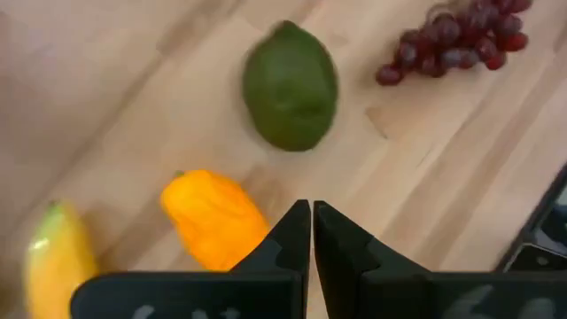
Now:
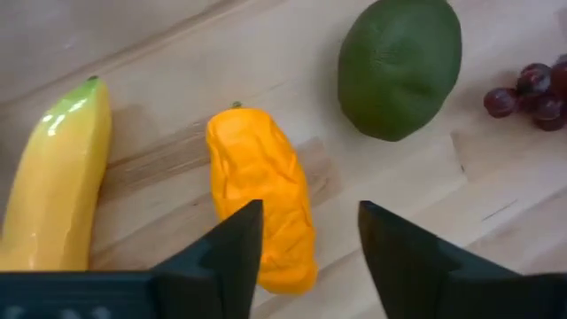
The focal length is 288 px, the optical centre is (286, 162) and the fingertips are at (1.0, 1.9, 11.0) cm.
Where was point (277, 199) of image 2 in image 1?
[238, 236]
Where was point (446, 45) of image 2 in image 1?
[316, 70]
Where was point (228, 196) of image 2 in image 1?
[200, 248]
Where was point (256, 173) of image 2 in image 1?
[213, 223]
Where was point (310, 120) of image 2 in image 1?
[246, 149]
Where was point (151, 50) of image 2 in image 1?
[90, 155]
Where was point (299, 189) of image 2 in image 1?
[253, 220]
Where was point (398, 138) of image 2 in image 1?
[314, 145]
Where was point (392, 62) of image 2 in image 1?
[279, 101]
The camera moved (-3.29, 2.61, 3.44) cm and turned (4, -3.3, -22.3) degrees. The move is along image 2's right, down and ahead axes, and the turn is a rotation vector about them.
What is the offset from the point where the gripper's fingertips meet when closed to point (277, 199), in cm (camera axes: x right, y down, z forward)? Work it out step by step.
Same point in image 1: (238, 236)
Lens distortion: small
Without the rotation = (238, 236) rotated by (-4, 3.3, 22.3) degrees = (225, 235)
Parallax in x = 225 - 277 = -52 px
Pixels from centre = 225 - 286 = -61 px
Depth = (focal length * move right - pixels from centre * move ahead) / parallax = (288 * (-3.29) - (-61) * 3.44) / (-52) = (-947.52 - (-209.84)) / (-52) = -737.68 / (-52) = 14.2 cm
Right of the camera = (x - centre x) * depth / focal length = (277 - 286) * 14.2 / 288 = -0.4 cm
Down from the camera = (y - centre y) * depth / focal length = (199 - 162) * 14.2 / 288 = 1.8 cm
From the fingertips = (right, down, depth) - fingertips = (-0.4, 1.8, 14.2) - (1.0, 1.9, 11.0) = (-1.4, -0.1, 3.2) cm
Would the fingertips close on that exact spot? no
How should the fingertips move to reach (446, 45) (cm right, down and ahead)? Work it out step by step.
Same point in image 1: (316, 70)
Lens distortion: small
Without the rotation = (316, 70) rotated by (-4, 3.3, 22.3) degrees = (361, 112)
Parallax in x = 361 - 446 = -85 px
Pixels from centre = 361 - 286 = 75 px
Depth = (focal length * move right - pixels from centre * move ahead) / parallax = (288 * (-3.29) - 75 * 3.44) / (-85) = (-947.52 - 258) / (-85) = -1205.52 / (-85) = 14.2 cm
Right of the camera = (x - centre x) * depth / focal length = (446 - 286) * 14.2 / 288 = 7.9 cm
Down from the camera = (y - centre y) * depth / focal length = (45 - 162) * 14.2 / 288 = -5.8 cm
From the fingertips = (right, down, depth) - fingertips = (7.9, -5.8, 14.2) - (1.0, 1.9, 11.0) = (6.9, -7.7, 3.2) cm
Would the fingertips close on that exact spot? no
